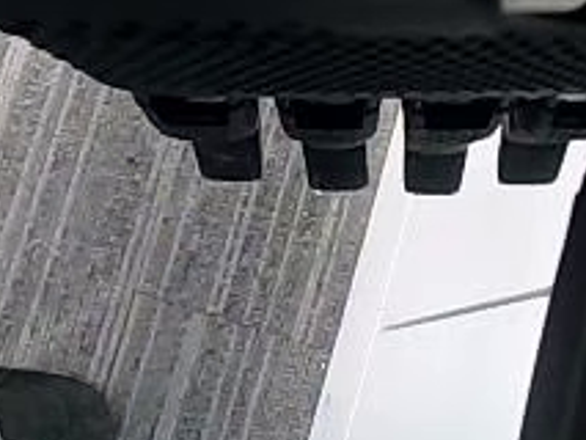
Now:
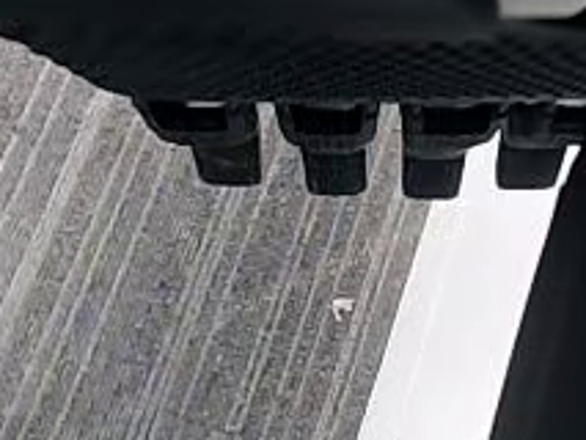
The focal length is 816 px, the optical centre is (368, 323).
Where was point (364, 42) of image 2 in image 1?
on the gripper
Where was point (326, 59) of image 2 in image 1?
on the gripper
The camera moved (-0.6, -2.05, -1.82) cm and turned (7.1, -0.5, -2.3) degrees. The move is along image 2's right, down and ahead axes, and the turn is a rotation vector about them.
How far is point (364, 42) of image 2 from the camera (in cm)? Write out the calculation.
Same point in image 1: it moves with the camera, so can't triangulate
Estimated depth: about 6.3 cm
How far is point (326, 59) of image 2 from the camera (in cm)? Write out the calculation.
Same point in image 1: it moves with the camera, so can't triangulate
Estimated depth: about 6.8 cm
